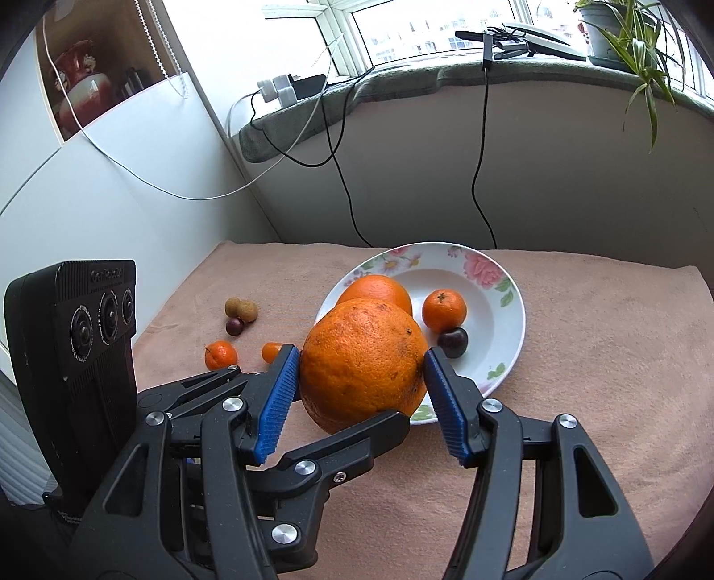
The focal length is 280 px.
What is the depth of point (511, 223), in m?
0.378
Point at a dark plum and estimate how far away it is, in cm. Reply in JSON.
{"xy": [452, 341], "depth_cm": 19.6}
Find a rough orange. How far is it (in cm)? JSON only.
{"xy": [363, 355], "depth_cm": 10.3}
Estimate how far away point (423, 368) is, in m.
0.114
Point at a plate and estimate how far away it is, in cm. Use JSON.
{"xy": [427, 267], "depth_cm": 26.4}
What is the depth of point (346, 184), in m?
0.458
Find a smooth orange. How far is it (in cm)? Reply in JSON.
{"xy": [445, 307], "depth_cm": 20.6}
